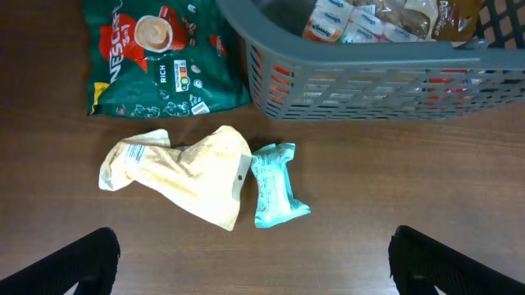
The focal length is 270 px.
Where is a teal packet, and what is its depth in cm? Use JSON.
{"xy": [280, 208], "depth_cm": 37.6}
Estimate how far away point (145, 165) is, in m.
0.380
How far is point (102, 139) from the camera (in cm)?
40.9
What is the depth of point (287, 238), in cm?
40.8
